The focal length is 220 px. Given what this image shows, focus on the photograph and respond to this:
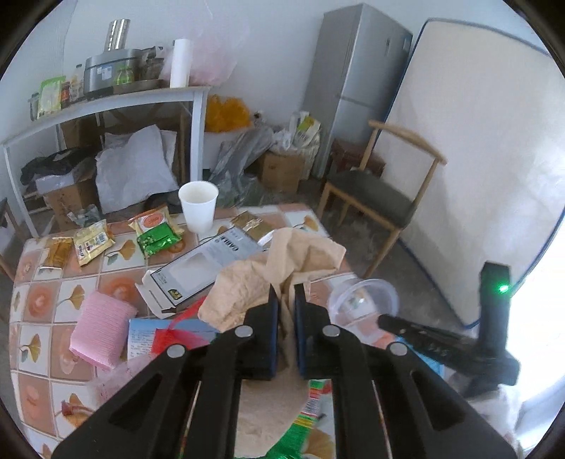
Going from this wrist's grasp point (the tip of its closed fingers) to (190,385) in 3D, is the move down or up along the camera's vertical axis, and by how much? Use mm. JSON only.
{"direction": "down", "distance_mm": 20}

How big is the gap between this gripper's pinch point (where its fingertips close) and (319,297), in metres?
0.232

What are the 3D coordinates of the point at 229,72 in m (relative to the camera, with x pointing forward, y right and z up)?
(0.626, -0.203, 0.626)

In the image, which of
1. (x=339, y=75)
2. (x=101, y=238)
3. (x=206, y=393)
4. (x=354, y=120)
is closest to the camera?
(x=206, y=393)

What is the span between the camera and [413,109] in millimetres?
1119

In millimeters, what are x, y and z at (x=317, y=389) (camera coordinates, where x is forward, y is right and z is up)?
(163, 33, -142)

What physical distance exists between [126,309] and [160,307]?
0.052 m

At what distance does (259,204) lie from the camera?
122.1 centimetres

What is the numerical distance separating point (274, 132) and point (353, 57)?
2.738ft

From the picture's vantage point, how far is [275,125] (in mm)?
1834

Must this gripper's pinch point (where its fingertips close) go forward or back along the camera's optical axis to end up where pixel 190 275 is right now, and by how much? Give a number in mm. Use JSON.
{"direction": "forward", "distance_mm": 164}

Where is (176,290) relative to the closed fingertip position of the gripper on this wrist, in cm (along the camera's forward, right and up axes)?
(13.8, -14.8, -3.9)

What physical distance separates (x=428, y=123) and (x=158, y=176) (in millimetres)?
1771

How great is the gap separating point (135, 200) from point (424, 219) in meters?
1.805

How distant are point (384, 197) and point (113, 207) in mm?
1487

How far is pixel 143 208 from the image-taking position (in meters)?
1.096

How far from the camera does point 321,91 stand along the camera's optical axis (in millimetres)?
1471

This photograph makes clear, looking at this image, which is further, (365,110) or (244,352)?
(365,110)

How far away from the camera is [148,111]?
1.198 m

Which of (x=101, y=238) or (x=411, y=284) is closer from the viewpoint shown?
(x=101, y=238)

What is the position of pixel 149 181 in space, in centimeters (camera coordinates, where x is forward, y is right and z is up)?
(112.6, -82.6, 34.6)

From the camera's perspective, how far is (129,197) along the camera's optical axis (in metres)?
1.072

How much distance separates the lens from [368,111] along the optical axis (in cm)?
141.0

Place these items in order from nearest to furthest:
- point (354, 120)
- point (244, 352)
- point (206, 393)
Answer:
point (206, 393)
point (244, 352)
point (354, 120)

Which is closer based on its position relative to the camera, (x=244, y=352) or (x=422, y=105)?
(x=244, y=352)

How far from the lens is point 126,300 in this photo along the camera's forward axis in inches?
10.13

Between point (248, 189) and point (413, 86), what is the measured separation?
1.415 meters
